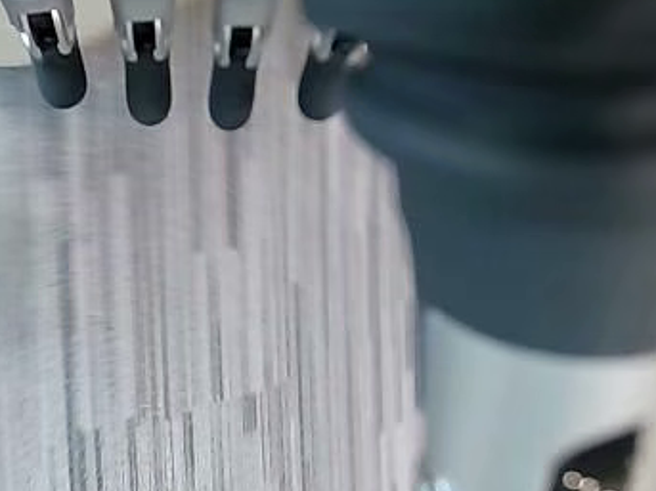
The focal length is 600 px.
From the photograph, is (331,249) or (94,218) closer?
(94,218)

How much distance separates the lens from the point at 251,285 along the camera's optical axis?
2.522 ft

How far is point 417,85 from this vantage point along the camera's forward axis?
0.185 ft

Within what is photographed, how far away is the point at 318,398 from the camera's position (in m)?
0.854

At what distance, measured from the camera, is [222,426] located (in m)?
0.753

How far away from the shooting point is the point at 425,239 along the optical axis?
0.063m

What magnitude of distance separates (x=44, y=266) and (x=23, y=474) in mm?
218

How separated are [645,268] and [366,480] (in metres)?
0.939

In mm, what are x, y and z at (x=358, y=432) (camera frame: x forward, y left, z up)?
(911, -41, -274)

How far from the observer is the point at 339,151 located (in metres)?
0.858

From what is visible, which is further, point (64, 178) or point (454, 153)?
point (64, 178)

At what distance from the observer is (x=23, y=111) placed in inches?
22.25

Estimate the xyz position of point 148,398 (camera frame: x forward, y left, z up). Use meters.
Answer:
(0.683, 0.209, -0.179)

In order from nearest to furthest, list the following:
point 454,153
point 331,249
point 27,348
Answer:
point 454,153, point 27,348, point 331,249

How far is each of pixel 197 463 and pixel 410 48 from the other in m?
0.755

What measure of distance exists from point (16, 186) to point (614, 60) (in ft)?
2.029

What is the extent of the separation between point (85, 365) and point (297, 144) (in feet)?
1.284

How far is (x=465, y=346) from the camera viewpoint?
0.064 m

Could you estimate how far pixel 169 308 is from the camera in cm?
69.1

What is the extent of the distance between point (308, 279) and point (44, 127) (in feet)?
1.322

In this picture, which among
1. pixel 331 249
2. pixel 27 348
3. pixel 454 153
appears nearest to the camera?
pixel 454 153

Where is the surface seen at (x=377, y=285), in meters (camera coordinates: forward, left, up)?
(0.925, -0.072, -0.060)
